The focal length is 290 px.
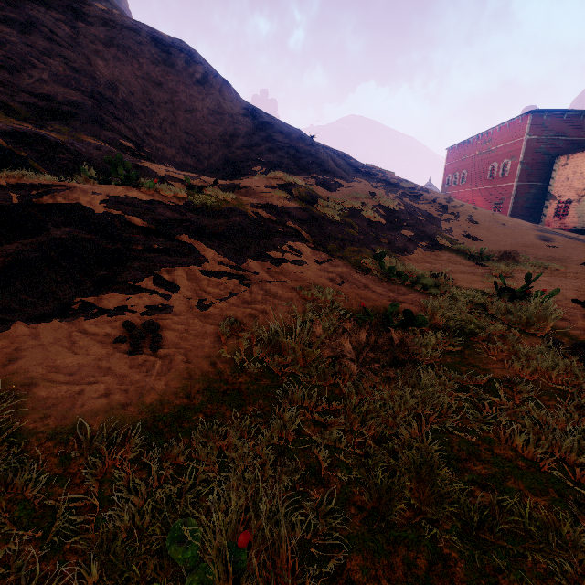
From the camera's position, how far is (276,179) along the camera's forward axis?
10.1m

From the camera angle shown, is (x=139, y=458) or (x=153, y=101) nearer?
(x=139, y=458)

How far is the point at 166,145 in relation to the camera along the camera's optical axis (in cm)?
1158

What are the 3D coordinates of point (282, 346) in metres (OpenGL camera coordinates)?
(-0.10, -0.56, -3.01)

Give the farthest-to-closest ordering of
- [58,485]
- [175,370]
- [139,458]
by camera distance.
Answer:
[175,370], [139,458], [58,485]

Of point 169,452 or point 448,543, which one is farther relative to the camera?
point 169,452

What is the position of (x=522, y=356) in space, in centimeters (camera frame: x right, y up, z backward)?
(246, -68, -313)

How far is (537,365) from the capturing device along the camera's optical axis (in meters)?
2.97

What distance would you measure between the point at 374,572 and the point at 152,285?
10.7 ft

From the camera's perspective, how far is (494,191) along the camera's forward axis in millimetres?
31156

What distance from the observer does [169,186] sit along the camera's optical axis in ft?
17.7

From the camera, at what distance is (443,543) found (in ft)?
4.37

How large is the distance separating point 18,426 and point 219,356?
4.70 ft

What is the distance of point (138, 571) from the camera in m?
1.16

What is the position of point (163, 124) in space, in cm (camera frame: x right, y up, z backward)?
(-528, 685, -1194)

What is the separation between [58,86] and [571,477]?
42.2 feet

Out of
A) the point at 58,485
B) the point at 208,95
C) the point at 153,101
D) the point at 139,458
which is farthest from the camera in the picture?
the point at 208,95

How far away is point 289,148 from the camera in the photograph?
15.9 meters

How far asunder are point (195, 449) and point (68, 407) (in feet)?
3.01

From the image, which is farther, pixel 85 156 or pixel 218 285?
pixel 85 156

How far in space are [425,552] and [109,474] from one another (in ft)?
5.44

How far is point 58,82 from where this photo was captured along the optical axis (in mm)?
8516

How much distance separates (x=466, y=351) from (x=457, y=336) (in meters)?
0.43
